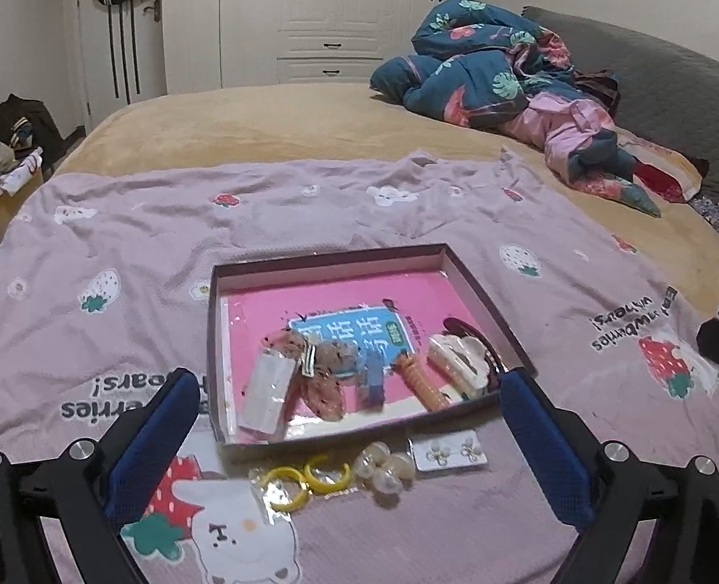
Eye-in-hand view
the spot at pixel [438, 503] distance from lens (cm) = 26
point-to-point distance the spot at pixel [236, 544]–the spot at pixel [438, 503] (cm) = 16
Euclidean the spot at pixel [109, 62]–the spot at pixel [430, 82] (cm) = 274
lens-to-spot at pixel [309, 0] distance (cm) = 193
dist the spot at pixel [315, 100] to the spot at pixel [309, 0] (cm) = 145
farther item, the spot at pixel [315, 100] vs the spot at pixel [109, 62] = spot at pixel [109, 62]
